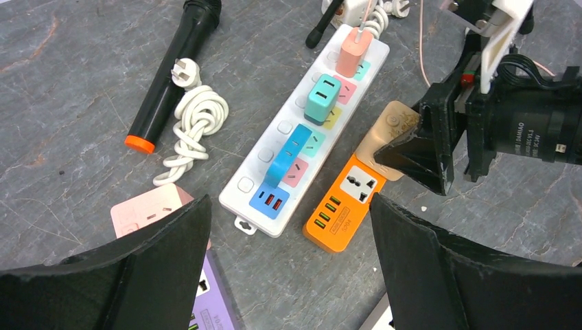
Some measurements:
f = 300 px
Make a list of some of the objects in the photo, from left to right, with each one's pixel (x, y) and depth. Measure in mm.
1. pink plug adapter: [130, 216]; 251 mm
2. black microphone: [200, 18]; 392 mm
3. white coiled power cord: [201, 111]; 352 mm
4. purple power strip: [211, 310]; 286 mm
5. white power strip: [246, 185]; 328 mm
6. blue plug: [284, 160]; 281 mm
7. black microphone: [314, 37]; 419 mm
8. teal plug adapter: [323, 97]; 321 mm
9. orange power strip: [333, 223]; 321 mm
10. pink plug adapter: [353, 51]; 348 mm

